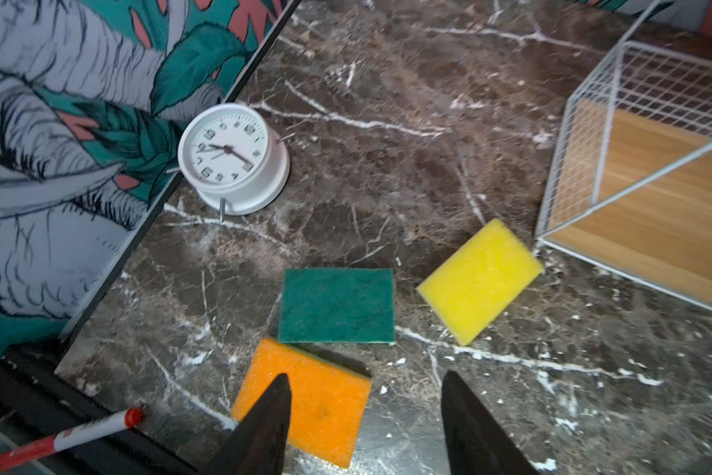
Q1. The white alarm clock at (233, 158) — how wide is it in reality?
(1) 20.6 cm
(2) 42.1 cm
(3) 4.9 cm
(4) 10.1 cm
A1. 4

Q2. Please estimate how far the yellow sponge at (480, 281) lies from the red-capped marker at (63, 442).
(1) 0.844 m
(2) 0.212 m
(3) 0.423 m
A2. 3

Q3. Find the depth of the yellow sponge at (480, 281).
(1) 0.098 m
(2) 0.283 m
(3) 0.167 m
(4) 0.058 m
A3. 2

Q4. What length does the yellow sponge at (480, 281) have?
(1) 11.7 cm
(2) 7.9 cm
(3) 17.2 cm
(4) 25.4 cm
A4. 1

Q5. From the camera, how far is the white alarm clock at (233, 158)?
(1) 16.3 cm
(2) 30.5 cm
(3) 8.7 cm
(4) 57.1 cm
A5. 2

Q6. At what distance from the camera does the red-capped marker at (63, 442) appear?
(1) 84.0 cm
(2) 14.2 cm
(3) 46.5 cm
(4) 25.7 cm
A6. 4

